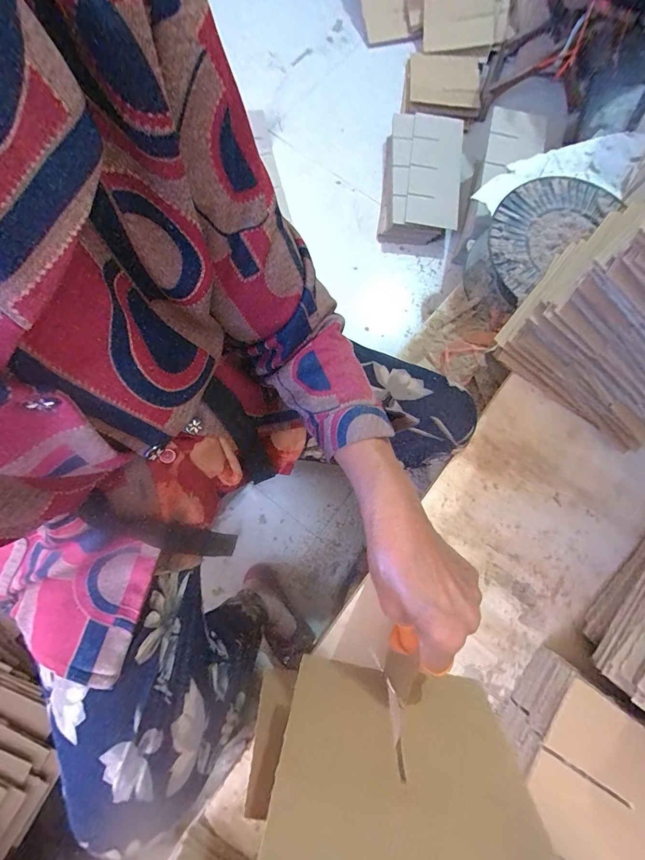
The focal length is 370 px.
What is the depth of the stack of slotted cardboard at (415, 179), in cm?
95.4
